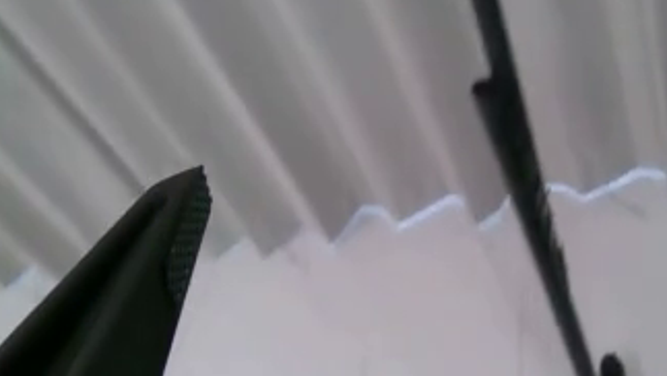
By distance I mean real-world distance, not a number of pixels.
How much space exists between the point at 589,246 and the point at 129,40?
941mm

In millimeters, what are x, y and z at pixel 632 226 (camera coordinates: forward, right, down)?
(1213, 571, 74)

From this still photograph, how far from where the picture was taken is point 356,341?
128.8cm

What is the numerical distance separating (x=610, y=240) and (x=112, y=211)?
1097 millimetres

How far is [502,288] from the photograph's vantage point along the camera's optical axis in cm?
123.5

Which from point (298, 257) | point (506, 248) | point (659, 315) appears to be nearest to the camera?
point (659, 315)

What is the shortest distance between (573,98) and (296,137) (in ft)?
1.821

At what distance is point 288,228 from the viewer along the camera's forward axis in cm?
155.4

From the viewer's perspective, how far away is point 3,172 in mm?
1598

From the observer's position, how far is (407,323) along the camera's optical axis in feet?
4.164

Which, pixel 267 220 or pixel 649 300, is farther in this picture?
pixel 267 220

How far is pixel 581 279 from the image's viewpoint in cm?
118.2

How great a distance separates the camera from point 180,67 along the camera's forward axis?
1.301m

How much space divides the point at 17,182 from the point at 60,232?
16.0 cm

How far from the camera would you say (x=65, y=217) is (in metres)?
1.626

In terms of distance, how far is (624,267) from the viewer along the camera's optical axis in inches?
45.69

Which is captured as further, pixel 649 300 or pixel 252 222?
pixel 252 222

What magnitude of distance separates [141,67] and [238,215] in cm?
38.5

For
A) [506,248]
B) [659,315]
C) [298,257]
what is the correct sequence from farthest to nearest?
[298,257] → [506,248] → [659,315]

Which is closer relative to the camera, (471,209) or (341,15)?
(341,15)

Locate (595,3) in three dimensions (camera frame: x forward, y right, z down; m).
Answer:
(1.082, 0.440, -0.309)

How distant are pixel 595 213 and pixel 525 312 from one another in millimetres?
261

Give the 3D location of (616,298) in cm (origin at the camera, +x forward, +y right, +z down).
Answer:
(112.6, 50.2, 19.7)
